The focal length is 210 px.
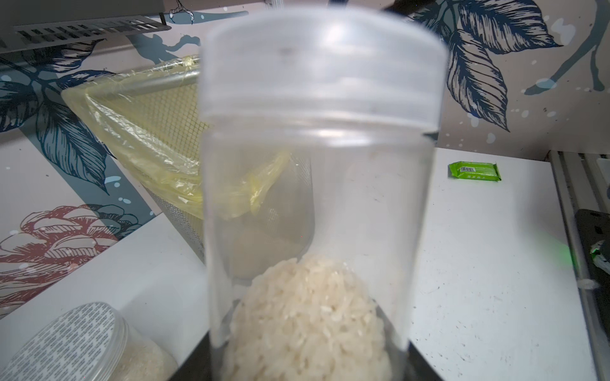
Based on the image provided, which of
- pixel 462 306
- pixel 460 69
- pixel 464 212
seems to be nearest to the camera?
pixel 462 306

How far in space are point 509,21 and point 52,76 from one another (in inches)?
33.31

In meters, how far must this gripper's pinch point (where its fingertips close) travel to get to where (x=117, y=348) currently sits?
0.198

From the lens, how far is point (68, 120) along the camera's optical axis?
41.2 cm

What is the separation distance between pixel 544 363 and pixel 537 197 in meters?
0.280

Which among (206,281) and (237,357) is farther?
(206,281)

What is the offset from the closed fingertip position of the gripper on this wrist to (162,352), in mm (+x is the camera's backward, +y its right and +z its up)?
(-153, -164, -131)

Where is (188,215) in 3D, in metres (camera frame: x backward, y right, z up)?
(-0.242, -0.130, -0.031)

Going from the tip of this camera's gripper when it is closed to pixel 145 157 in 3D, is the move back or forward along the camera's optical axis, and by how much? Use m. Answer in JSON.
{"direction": "forward", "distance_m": 0.089}

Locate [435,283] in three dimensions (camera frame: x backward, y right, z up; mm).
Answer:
(-292, 180, -124)

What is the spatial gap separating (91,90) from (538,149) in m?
0.761

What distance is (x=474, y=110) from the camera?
511 mm

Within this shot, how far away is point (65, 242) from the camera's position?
0.437 metres

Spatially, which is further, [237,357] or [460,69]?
[460,69]

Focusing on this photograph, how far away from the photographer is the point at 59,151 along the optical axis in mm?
410

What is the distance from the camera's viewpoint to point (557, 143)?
0.460 m

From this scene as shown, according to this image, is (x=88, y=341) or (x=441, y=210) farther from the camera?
(x=441, y=210)

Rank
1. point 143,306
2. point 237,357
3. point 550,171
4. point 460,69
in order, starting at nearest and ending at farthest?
point 237,357, point 143,306, point 550,171, point 460,69

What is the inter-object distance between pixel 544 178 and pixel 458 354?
0.389 meters

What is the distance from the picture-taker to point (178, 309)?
32.2cm

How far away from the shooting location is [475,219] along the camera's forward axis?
0.364 meters

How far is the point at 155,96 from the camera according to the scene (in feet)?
0.525

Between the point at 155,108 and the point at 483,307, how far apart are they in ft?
1.304

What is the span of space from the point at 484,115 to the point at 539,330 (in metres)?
0.442

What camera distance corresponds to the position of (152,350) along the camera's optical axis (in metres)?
0.235

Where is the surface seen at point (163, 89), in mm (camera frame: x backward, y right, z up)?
(-158, -103, 67)

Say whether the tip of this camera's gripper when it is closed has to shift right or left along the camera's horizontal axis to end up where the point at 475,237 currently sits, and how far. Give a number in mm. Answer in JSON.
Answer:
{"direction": "right", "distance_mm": 270}
